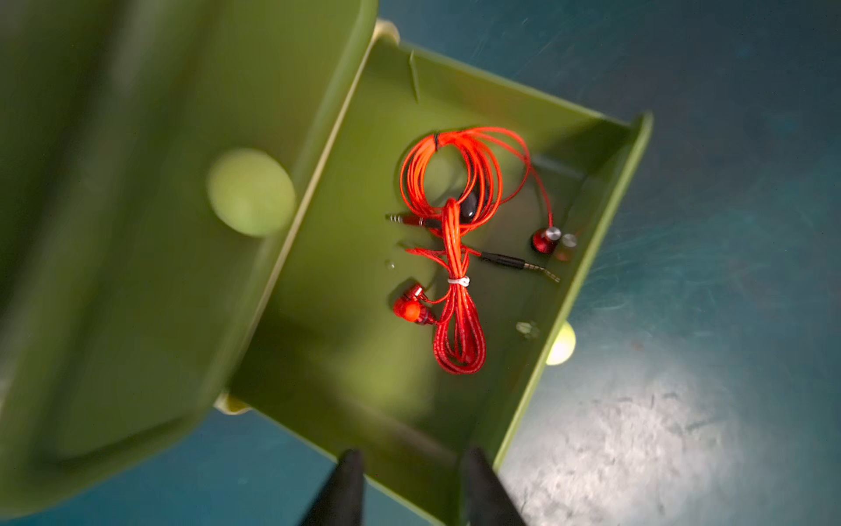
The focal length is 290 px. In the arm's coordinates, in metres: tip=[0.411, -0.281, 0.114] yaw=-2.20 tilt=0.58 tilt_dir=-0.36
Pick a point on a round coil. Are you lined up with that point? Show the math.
Round coil: at (455, 178)
Where the gripper would land: (442, 374)
Gap right in the image ≈ 0.010 m
Gap up in the image ≈ 0.117 m
Image right, in the arm's axes = (cos(yaw), sin(yaw)) = (cos(-2.20), sin(-2.20)) = (-0.589, -0.808)
Image up, in the arm's axes = (-sin(yaw), cos(yaw)) = (0.808, -0.589)
Move = gap right × image right + gap up × image up = 0.010 × (-0.589, -0.808) + 0.117 × (0.808, -0.589) = (0.089, -0.077) m
Target = tip + move = (0.411, -0.281) + (0.089, -0.077) = (0.500, -0.358) m
Length of the move = √(0.089² + (-0.077)²) = 0.118 m
Lined up (within 0.02 m)? 0.118 ≥ 0.02, so no
